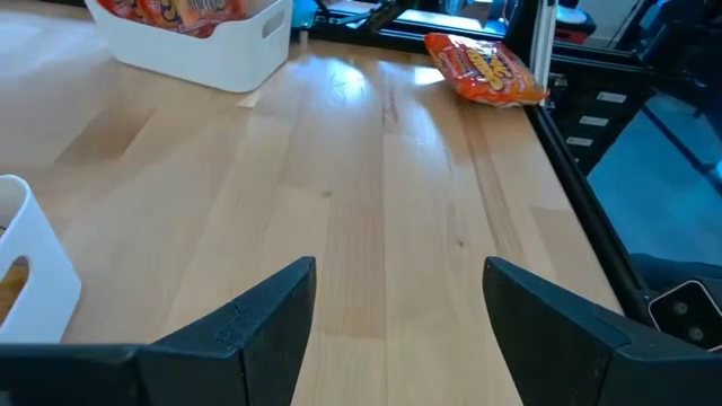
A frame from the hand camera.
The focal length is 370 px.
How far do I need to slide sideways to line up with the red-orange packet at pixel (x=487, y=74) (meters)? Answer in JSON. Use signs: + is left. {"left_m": -0.135}
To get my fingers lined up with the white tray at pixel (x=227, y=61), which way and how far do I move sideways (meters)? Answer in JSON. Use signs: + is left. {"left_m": 0.156}
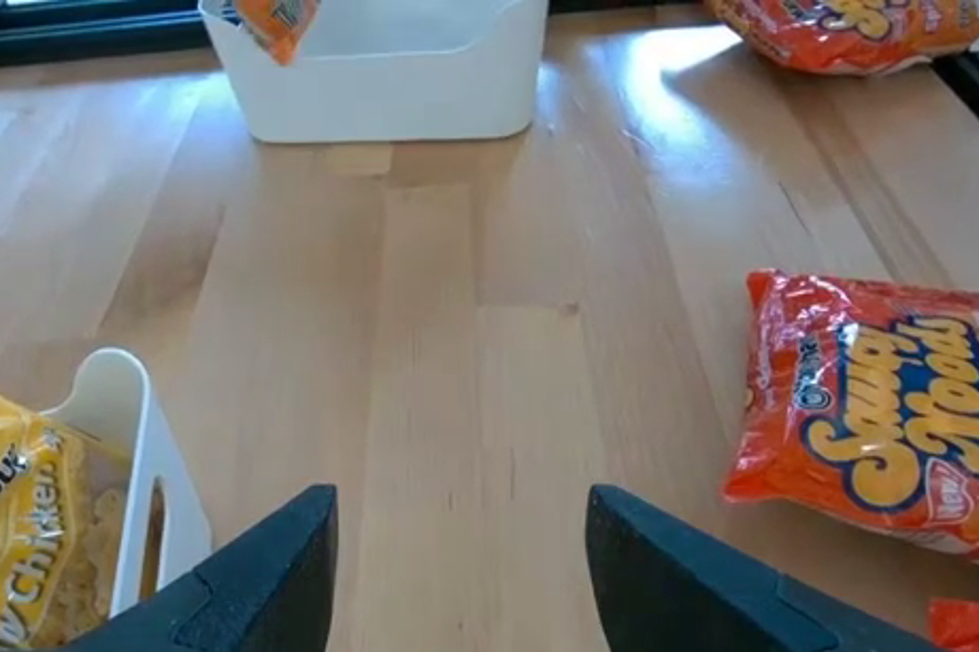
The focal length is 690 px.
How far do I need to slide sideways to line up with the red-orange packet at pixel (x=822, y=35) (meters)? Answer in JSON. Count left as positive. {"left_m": -0.227}
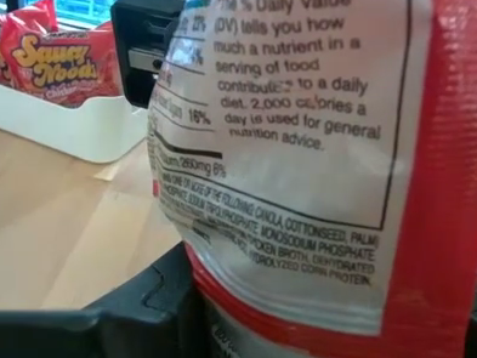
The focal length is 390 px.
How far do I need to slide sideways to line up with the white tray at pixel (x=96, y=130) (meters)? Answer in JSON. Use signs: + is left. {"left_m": 0.170}
